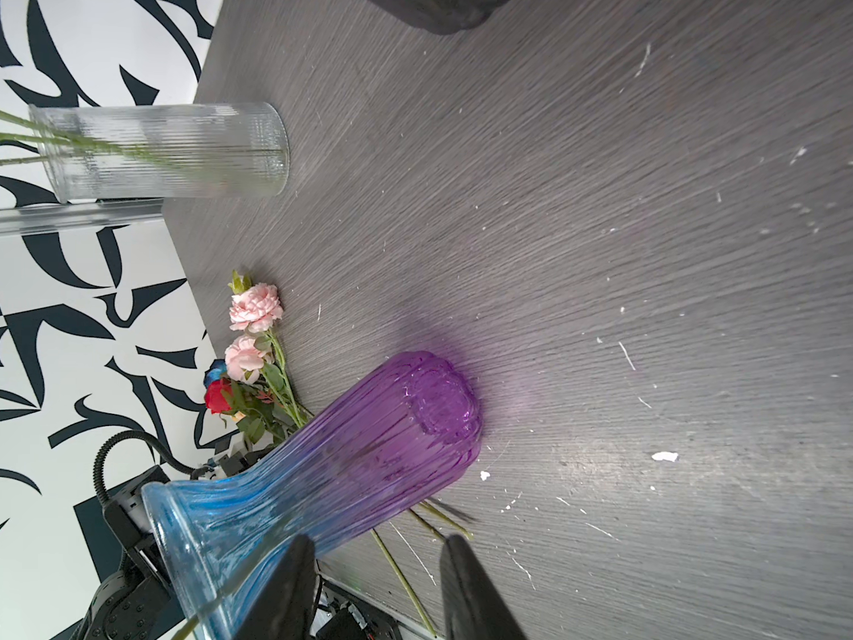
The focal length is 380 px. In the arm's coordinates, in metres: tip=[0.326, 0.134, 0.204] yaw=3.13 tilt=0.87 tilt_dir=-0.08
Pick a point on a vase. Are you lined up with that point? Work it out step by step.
Vase: pixel (349, 455)
Spot straight below the gripper: (643, 337)
Error right in the picture ≈ -0.114 m
Error up in the picture ≈ -0.083 m
Picture right, in the arm's axes = (cos(yaw), sin(yaw)) = (cos(3.13), sin(3.13)) = (-1.000, 0.012)
Picture up, in the arm's axes = (-sin(yaw), cos(yaw)) = (-0.012, -1.000)
Move = error right × picture right + error up × picture up = -0.114 × (-1.000, 0.012) + (-0.083) × (-0.012, -1.000) = (0.115, 0.082) m
Target = tip + move = (0.326, 0.134) + (0.115, 0.082) = (0.441, 0.216) m
Distance to move = √(0.115² + 0.082²) = 0.141 m
Lined up (within 0.02 m)? 0.141 ≥ 0.02, so no
